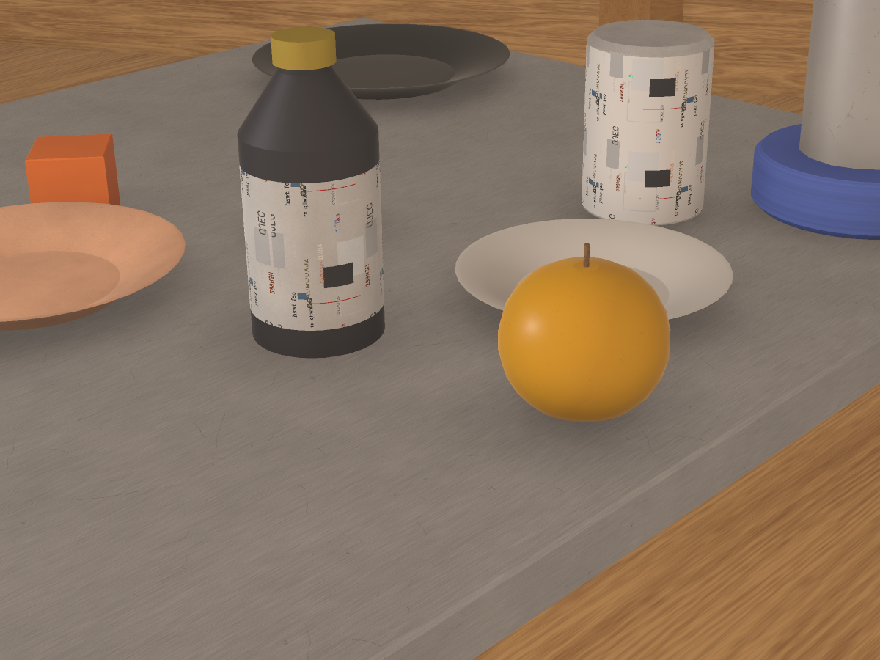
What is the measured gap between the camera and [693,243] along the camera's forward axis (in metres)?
0.79

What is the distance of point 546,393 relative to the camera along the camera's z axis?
2.020 feet

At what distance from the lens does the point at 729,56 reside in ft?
13.05

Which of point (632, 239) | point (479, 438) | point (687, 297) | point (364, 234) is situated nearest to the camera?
point (479, 438)

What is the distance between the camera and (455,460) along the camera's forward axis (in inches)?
24.21

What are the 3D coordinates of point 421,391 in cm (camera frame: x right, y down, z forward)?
(-0.9, 2.9, 67.3)

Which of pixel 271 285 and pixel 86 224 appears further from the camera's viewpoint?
pixel 86 224

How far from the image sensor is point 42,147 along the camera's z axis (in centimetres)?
86.6

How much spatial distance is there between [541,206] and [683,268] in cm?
14.3

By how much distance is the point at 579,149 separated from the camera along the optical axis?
3.264ft

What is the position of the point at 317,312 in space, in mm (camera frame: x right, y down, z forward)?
(-59, -9, 695)

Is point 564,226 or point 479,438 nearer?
point 479,438

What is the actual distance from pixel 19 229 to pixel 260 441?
28.3cm

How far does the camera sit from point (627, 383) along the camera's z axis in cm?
61.0

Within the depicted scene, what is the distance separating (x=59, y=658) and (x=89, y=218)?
39.4 cm

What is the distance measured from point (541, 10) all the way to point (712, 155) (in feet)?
10.47

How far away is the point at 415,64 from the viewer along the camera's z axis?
118.7 cm
